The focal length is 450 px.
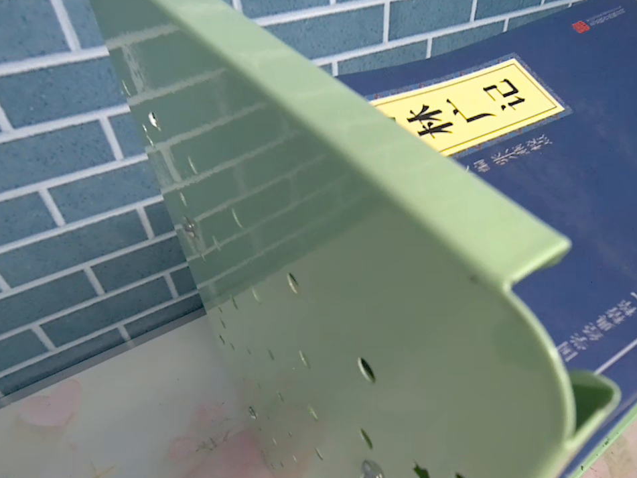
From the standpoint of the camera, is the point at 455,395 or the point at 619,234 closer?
the point at 455,395

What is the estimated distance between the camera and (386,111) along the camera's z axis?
0.154 meters

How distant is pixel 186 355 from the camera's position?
1.622 ft

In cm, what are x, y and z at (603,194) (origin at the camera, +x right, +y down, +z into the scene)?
(9.1, -1.3, 13.5)

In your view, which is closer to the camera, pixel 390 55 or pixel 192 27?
pixel 192 27

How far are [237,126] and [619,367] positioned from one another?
0.106m

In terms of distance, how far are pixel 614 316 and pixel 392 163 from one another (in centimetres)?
8.8

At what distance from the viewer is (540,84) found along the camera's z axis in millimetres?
163

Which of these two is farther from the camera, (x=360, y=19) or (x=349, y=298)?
(x=360, y=19)

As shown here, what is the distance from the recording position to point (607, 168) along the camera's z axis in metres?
0.141

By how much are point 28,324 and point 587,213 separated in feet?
1.612

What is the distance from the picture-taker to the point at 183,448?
16.46 inches

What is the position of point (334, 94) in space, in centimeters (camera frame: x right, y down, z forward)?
(0.3, -2.1, 7.9)

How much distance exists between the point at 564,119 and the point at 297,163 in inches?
4.56

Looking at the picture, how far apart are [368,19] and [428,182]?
461 millimetres

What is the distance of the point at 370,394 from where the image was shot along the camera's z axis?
97 mm

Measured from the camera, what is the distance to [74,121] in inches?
15.68

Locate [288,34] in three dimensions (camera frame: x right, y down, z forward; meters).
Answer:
(-0.022, -0.167, 0.447)

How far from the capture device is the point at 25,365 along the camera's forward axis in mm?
484

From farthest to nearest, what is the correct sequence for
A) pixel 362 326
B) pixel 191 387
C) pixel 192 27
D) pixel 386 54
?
1. pixel 386 54
2. pixel 191 387
3. pixel 192 27
4. pixel 362 326

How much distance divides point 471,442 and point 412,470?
3.3 cm

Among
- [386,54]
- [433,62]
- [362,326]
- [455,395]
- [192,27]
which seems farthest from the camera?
[386,54]

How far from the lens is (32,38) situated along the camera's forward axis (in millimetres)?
362
